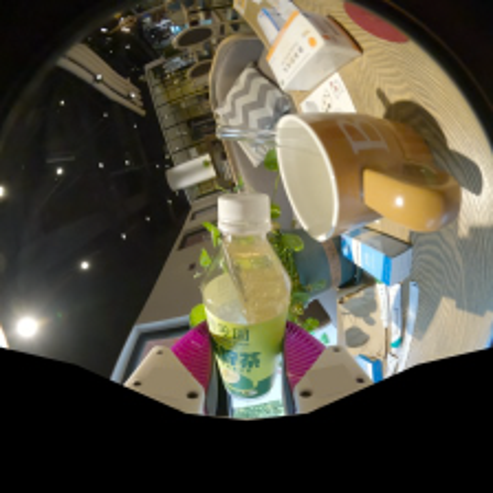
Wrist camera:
Width-wise, the bottle comes in at 47 millimetres.
The image puts the patterned cushion at a depth of 790 millimetres.
